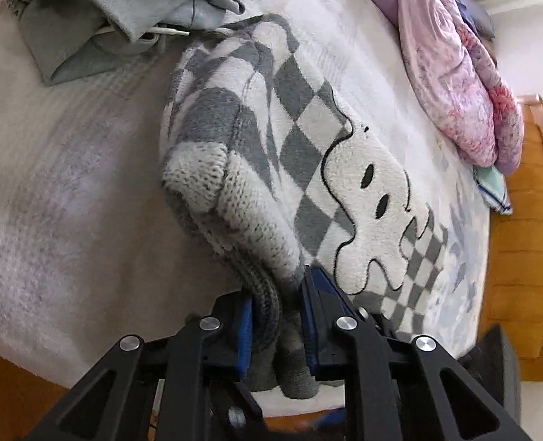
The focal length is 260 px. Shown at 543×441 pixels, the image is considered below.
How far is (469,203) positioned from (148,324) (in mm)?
1044

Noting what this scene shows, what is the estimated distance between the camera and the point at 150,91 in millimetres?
192

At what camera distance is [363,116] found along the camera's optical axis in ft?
1.202

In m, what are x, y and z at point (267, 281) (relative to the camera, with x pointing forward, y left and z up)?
(0.099, 0.002, -0.023)

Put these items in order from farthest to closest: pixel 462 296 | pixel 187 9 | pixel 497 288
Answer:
pixel 497 288, pixel 462 296, pixel 187 9

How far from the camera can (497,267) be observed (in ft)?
2.958

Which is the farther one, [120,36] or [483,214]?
[483,214]

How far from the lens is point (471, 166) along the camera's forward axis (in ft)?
2.809

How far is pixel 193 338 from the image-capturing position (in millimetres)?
72

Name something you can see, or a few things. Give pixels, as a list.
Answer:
- grey-and-white checkered fleece sweater [299, 137]
- pale fuzzy bed cover [42, 172]
- grey hoodie [119, 5]

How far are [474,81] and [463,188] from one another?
378 millimetres

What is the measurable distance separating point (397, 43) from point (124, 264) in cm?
72.6

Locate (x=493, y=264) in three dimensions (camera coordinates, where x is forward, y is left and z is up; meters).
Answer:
(0.923, -1.076, -0.230)

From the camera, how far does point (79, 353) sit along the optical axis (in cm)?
15.1

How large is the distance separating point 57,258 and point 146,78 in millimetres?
169

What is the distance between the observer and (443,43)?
1.584 feet

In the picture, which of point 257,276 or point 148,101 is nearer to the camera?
point 257,276

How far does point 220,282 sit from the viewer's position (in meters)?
0.228
